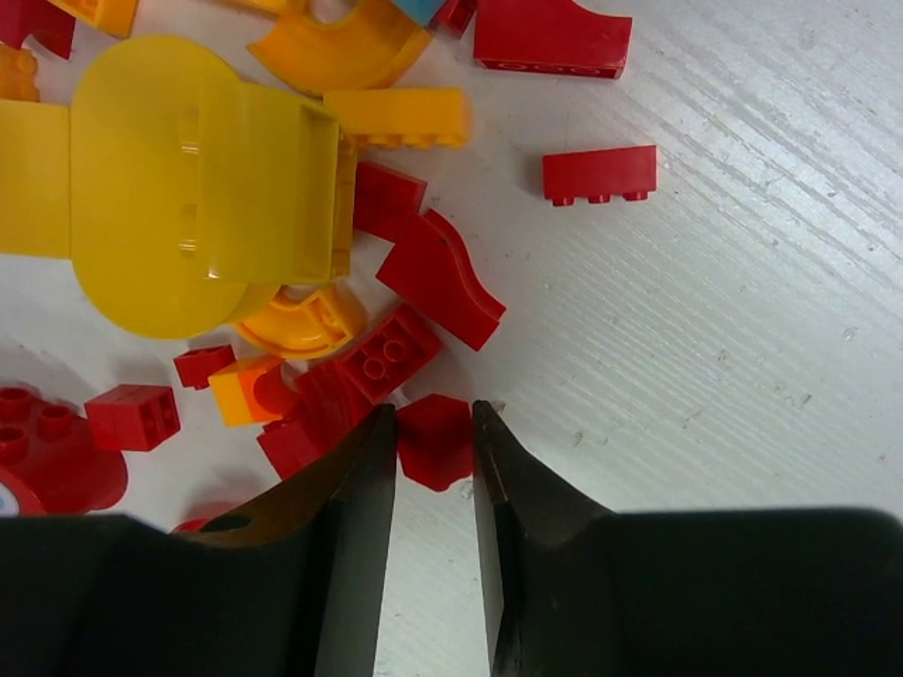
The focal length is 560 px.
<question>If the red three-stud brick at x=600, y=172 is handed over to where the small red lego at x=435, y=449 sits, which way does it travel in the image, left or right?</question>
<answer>Left.</answer>
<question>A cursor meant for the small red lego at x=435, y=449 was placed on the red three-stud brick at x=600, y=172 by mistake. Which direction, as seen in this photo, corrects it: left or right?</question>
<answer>Left.</answer>
